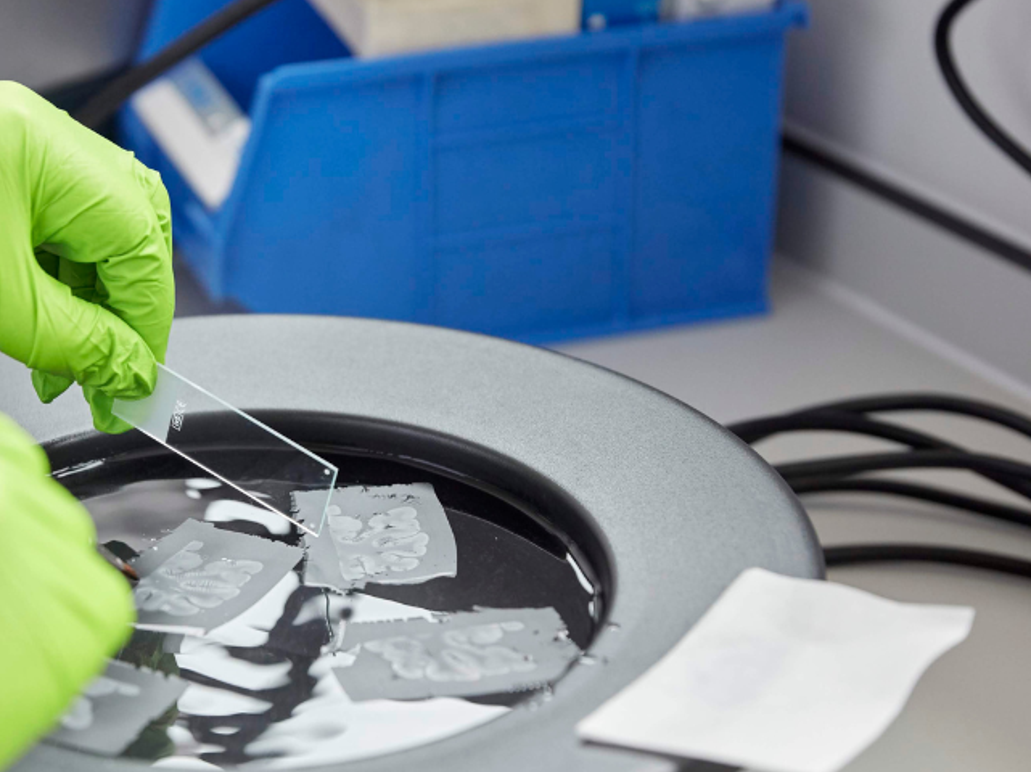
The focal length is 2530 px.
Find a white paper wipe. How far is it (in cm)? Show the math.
Pixel: (780, 677)
Edge pixels: (579, 732), (970, 624)
Apparent span = √((970 - 579)² + (732 - 624)²) = 406 px
Physical span ≈ 9.9 cm
Depth = focal length · physical span / apparent span = 2530 · 9.9 / 406 = 61.7 cm
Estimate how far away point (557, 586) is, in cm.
71.5
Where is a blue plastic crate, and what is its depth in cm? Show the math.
Pixel: (484, 168)
Edge pixels: (126, 139), (774, 190)
Apparent span = √((774 - 126)² + (190 - 139)²) = 650 px
Physical span ≈ 25.3 cm
Depth = focal length · physical span / apparent span = 2530 · 25.3 / 650 = 98.5 cm
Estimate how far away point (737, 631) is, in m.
0.639
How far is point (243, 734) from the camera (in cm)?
66.4
